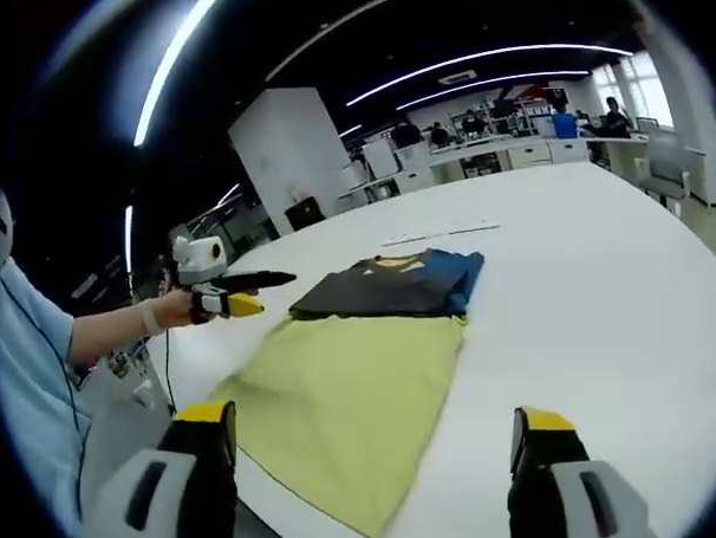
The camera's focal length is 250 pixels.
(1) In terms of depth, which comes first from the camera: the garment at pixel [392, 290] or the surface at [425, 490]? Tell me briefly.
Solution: the surface at [425, 490]
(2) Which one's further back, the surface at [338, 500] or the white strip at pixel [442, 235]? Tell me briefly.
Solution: The white strip at pixel [442, 235] is further.
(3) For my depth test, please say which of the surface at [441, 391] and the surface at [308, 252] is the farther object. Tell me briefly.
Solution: I'd go with the surface at [308, 252].
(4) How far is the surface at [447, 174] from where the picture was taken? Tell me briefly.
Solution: Roughly 99.1in from the viewpoint.
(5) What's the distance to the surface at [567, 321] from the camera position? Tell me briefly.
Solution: Estimated at 7.3in.
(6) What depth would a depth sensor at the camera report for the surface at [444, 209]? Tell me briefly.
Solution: That's 26.6in.
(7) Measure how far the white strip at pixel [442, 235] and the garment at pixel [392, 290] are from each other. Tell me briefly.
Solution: approx 8.6in
